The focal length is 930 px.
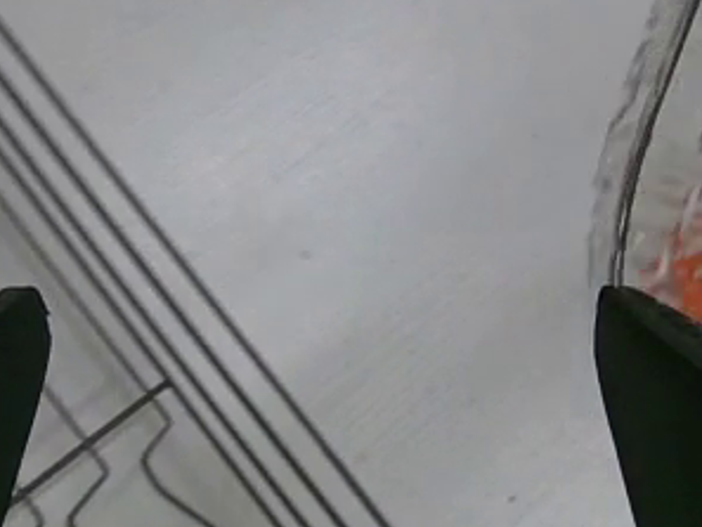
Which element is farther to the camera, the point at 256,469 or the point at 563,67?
the point at 563,67

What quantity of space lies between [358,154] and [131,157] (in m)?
0.11

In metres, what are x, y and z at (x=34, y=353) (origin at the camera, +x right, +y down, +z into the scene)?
(-0.051, 0.014, 0.149)

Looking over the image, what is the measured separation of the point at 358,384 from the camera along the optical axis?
0.42 m

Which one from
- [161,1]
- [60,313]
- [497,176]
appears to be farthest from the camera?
[497,176]

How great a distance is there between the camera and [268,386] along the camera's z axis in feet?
1.36

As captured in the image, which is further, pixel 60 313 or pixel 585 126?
pixel 585 126

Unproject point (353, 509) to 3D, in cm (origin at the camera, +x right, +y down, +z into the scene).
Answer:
(0.1, 10.8, 41.6)

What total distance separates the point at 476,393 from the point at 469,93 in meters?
0.15

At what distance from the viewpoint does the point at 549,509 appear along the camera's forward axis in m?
0.44

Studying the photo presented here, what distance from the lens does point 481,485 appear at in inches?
17.00

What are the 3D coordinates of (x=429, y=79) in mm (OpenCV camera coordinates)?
(39, -92, 455)

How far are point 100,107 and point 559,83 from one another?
0.23 meters

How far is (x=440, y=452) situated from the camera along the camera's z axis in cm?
42.9

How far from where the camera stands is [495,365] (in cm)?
44.2

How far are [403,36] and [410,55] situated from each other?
0.01 meters

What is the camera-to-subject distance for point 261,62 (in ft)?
1.43

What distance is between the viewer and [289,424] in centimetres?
41.4

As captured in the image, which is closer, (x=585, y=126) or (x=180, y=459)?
(x=180, y=459)

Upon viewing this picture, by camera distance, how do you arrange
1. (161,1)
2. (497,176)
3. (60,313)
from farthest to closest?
(497,176) > (161,1) > (60,313)

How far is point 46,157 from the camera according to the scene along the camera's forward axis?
1.325 feet

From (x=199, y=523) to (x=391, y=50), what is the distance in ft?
0.78

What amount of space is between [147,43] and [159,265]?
4.08 inches
